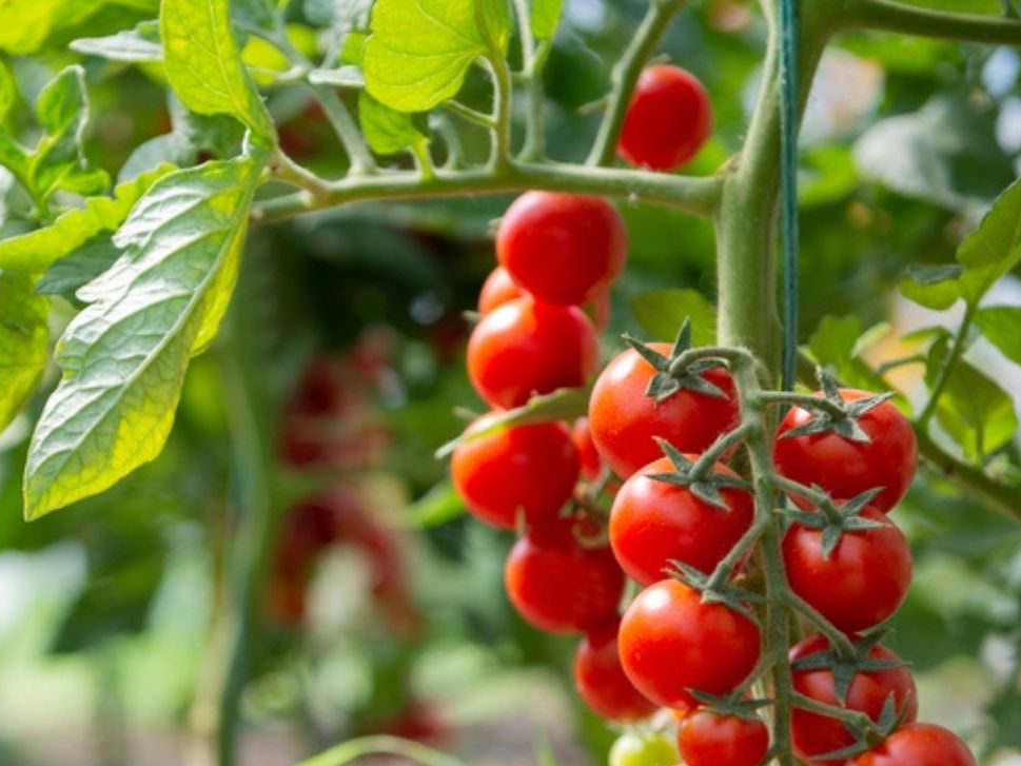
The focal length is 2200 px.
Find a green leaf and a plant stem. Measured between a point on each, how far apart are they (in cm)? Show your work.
Green leaf: at (140, 333), depth ≈ 50.9 cm
Plant stem: at (213, 748), depth ≈ 95.1 cm
Gap in the image plane ≈ 13.2 cm
Depth gap = 95.1 - 50.9 = 44.2 cm
Total distance = √(gap in the image plane² + depth gap²) = √(13.2² + 44.2²) = 46.1 cm
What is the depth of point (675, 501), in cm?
49.0
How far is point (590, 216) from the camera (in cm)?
57.2
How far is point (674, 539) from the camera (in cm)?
49.0
